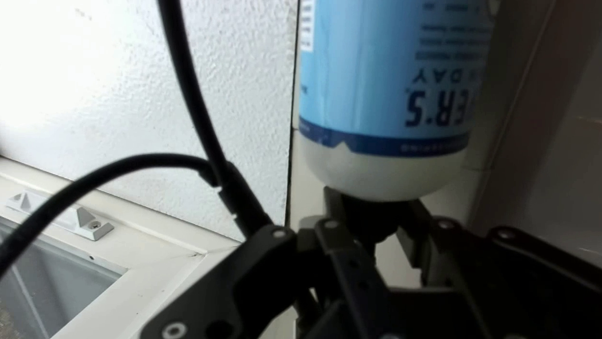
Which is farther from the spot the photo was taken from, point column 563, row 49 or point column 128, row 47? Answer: point column 128, row 47
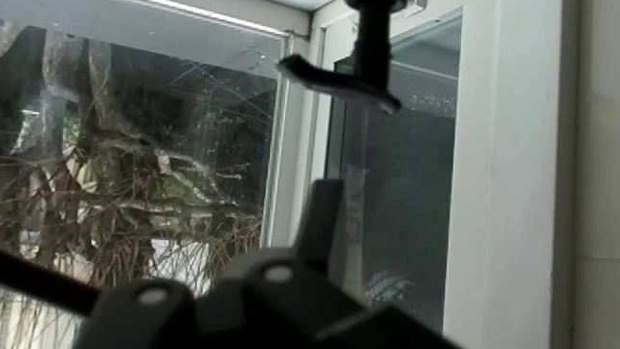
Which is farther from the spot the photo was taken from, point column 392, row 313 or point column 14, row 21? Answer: point column 14, row 21
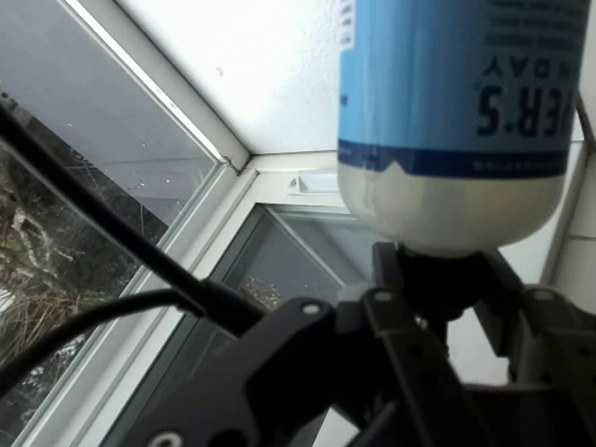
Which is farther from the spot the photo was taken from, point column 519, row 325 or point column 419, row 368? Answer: point column 519, row 325
